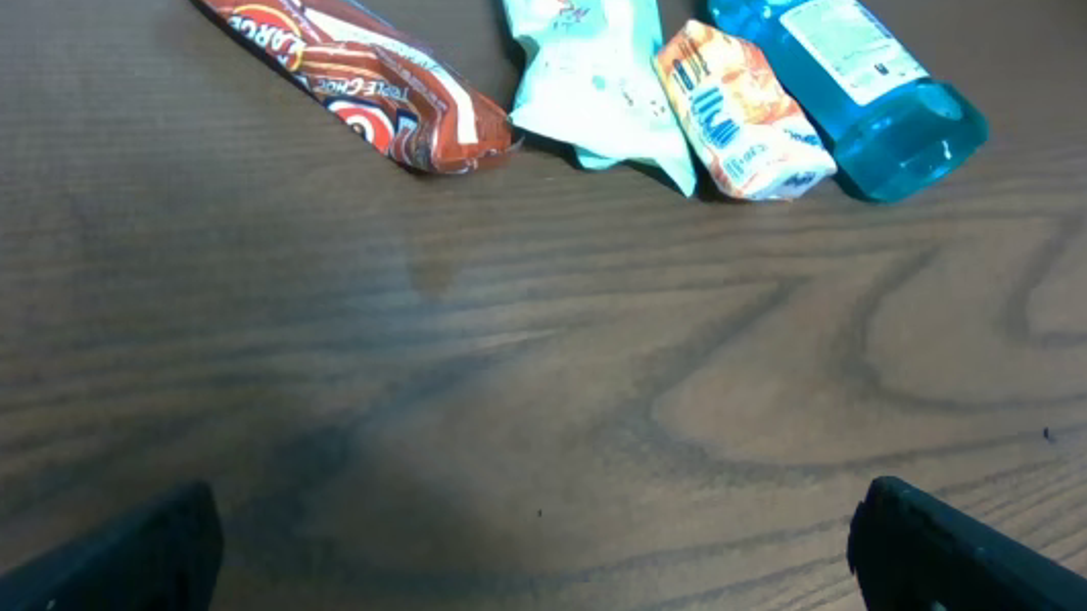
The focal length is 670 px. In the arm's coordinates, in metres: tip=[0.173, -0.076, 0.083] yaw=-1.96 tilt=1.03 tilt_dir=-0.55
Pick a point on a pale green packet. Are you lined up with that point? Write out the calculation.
Pale green packet: pixel (579, 1)
Where the gripper would land if lowered straight down: (428, 592)
Error right in the picture ≈ 0.036 m
Error up in the picture ≈ 0.213 m
Picture right, in the arm's axes = (cos(yaw), sin(yaw)) = (cos(-1.96), sin(-1.96)) = (-0.379, -0.925)
Picture up, in the arm's axes = (-sin(yaw), cos(yaw)) = (0.925, -0.379)
Move = error right × picture right + error up × picture up = 0.036 × (-0.379, -0.925) + 0.213 × (0.925, -0.379) = (0.183, -0.114) m
Goal = tip + move = (0.173, -0.076) + (0.183, -0.114) = (0.356, -0.190) m
Length of the move = √(0.183² + (-0.114)²) = 0.216 m
Lined up (within 0.02 m)? 0.216 ≥ 0.02, so no
